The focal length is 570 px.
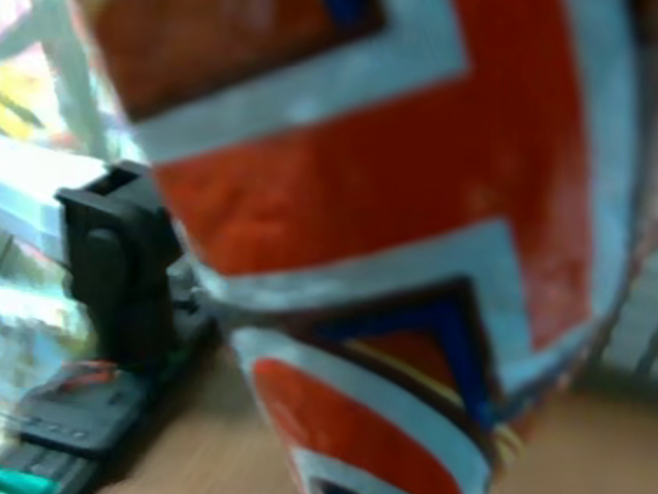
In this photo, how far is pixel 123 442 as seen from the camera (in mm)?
385

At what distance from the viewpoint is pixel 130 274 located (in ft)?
1.19

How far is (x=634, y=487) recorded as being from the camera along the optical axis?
0.37m

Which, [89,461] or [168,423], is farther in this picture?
[168,423]

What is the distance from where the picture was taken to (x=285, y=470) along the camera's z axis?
383 millimetres

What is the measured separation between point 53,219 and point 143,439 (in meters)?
0.16

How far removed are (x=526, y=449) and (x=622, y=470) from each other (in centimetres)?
6.7

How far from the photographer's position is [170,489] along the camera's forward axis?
14.52 inches

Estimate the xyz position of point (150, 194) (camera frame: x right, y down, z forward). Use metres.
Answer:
(-0.118, -0.035, 0.389)

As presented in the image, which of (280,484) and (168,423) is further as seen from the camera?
(168,423)

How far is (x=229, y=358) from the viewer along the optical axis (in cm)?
48.4

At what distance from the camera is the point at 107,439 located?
37.5 centimetres

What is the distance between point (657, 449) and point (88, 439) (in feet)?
1.31

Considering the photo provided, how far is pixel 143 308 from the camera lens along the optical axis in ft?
1.34

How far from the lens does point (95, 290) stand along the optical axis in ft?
1.23

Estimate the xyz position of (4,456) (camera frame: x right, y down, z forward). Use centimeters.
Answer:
(-20.7, 13.4, 36.8)

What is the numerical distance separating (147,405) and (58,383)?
67mm

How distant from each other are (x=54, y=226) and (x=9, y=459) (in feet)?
0.50

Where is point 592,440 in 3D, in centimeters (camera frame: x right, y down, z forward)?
(19.7, 14.5, 40.5)

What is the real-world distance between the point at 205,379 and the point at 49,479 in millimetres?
135
